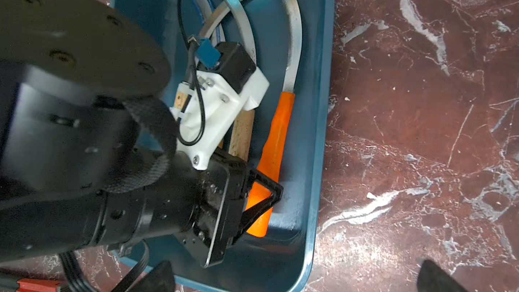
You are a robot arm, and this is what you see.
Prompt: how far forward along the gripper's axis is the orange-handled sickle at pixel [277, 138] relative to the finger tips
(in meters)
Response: Around 0.170 m.

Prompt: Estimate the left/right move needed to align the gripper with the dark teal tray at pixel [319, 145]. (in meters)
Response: 0.019 m right.

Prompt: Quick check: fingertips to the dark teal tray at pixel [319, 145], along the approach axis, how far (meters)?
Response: Around 0.117 m.

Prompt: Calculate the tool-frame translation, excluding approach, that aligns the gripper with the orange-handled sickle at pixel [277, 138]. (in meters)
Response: 0.019 m left and 0.033 m down.

